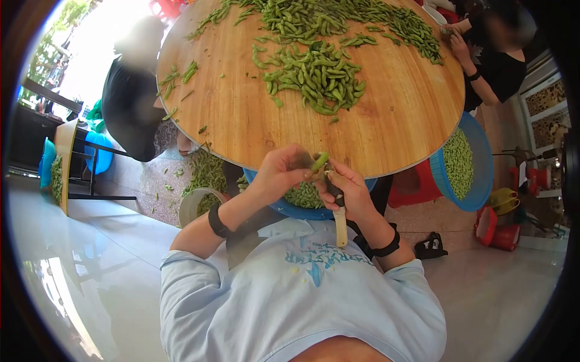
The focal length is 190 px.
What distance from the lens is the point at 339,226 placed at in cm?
33.7

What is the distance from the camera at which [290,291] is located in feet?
0.672

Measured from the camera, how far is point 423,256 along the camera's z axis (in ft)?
3.106

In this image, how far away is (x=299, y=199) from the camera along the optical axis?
573 millimetres

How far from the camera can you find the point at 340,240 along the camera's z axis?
34.1 centimetres

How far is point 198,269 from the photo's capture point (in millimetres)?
240

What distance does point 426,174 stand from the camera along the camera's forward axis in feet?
2.126

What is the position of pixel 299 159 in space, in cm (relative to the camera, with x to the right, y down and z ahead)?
(1.2, -2.6, 31.8)

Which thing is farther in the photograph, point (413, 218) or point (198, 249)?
point (413, 218)

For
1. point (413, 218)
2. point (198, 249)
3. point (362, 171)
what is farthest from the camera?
point (413, 218)

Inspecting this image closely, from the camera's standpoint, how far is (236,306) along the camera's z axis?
0.176m

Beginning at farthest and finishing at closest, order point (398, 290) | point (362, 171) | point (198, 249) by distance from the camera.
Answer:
point (362, 171) > point (198, 249) > point (398, 290)

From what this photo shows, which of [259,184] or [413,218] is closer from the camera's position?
[259,184]

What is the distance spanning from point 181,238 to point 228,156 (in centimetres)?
20.0

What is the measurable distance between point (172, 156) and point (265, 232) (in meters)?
1.102

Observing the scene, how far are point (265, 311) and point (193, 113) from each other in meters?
0.442

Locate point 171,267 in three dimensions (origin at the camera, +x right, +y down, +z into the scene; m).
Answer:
(-0.205, 0.158, 0.235)

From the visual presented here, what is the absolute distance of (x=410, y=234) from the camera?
3.404 ft

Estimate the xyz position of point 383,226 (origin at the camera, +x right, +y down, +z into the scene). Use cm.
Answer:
(17.3, 10.0, 31.6)

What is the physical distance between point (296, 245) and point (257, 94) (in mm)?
332

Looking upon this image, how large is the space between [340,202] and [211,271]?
0.255m

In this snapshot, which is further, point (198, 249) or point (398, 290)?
point (198, 249)

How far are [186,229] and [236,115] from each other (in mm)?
264
